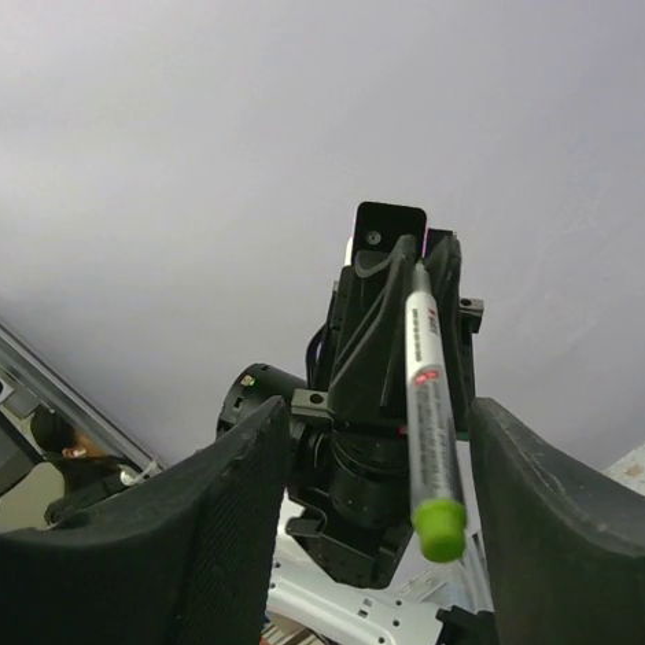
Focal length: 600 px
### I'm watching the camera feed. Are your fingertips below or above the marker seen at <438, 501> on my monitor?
Above.

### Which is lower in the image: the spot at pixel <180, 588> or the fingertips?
The spot at pixel <180, 588>.

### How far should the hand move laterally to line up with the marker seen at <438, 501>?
1.1 centimeters to the right.

